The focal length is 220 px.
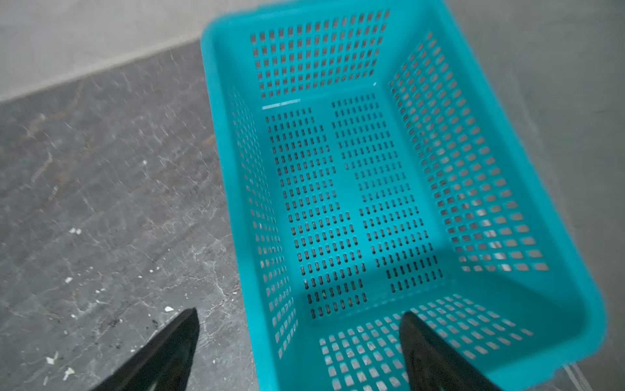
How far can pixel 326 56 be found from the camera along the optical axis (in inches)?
10.81

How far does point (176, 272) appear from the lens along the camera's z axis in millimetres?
261

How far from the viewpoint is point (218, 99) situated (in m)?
0.199

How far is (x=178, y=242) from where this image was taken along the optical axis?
0.270 metres

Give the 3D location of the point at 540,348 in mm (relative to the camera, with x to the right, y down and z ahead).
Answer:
(175, 104, 159)

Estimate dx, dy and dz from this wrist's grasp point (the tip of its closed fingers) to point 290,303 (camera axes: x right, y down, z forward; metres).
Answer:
(-0.009, 0.056, 0.136)

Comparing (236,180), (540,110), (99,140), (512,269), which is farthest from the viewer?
(99,140)

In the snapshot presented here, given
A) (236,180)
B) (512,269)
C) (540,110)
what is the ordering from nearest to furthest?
(236,180)
(512,269)
(540,110)

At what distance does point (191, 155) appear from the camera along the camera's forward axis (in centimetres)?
29.8

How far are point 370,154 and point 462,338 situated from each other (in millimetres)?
209

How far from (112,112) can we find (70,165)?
8.3cm

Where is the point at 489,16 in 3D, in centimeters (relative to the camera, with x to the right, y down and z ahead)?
(21.0, -18.5, 24.2)

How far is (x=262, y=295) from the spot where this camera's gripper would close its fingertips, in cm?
7.7

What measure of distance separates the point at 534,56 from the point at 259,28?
11.08 inches

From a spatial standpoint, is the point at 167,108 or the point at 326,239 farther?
the point at 167,108

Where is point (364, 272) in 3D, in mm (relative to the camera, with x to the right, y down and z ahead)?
(78, 87, 265)

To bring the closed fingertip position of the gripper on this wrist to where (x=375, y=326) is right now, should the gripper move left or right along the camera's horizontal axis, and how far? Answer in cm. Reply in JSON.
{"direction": "right", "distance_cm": 8.0}

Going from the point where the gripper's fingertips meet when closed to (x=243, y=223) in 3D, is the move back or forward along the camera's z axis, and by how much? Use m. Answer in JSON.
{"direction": "forward", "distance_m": 0.078}

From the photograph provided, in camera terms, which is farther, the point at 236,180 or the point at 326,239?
the point at 326,239

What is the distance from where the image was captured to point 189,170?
293 mm

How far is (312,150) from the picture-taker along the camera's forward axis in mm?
302

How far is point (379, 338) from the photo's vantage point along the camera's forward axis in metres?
0.210

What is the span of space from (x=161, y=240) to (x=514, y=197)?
1.212 feet

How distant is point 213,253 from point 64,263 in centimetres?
17.3

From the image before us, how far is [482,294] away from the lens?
226 mm

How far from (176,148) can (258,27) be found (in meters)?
0.178

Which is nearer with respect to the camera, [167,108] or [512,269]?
[512,269]
